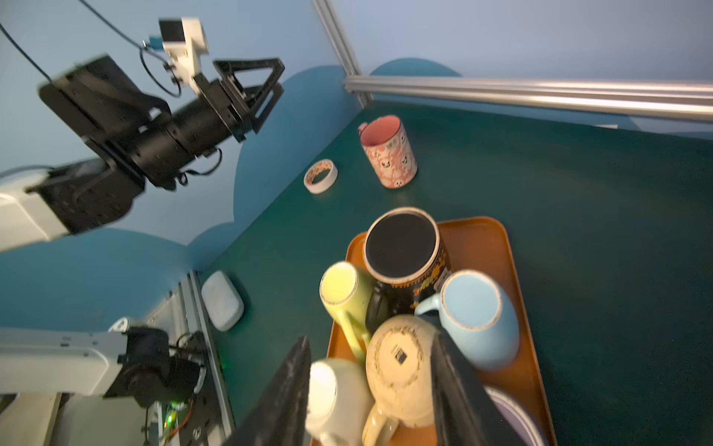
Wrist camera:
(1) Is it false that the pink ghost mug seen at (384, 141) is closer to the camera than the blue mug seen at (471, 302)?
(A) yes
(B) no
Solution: A
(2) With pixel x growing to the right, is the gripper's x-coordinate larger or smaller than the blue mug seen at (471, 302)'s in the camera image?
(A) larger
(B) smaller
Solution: B
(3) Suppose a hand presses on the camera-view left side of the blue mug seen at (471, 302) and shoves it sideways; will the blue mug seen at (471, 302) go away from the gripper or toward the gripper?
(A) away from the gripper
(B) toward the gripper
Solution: A
